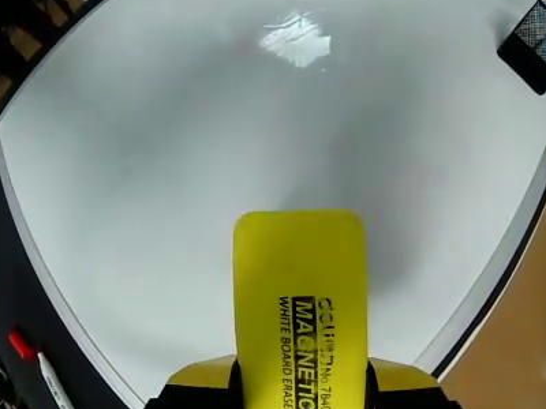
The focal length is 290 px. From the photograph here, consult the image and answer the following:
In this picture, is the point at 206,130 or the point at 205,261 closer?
the point at 205,261

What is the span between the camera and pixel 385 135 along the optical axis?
0.200 meters

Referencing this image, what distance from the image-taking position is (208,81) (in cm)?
22.8

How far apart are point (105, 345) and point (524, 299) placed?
0.360 m

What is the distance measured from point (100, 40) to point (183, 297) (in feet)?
1.078

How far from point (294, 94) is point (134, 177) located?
0.142 meters

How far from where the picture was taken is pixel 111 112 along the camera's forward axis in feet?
0.770

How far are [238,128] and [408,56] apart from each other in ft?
0.546

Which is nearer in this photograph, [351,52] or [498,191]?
[498,191]

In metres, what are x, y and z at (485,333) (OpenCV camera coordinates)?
(0.170, 0.101, 0.168)

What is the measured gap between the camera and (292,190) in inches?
7.74

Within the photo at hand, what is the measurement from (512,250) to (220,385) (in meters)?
0.228

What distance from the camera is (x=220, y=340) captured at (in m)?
0.178

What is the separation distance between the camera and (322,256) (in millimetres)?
94

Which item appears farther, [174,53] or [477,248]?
[174,53]

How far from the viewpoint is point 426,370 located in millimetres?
157

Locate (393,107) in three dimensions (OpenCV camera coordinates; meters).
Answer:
(0.093, -0.080, 0.205)

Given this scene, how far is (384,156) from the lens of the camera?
0.196 metres

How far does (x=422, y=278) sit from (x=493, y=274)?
0.065 m

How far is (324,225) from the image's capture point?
0.097 meters

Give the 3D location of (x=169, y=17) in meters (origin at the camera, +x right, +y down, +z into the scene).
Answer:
(-0.121, -0.214, 0.261)
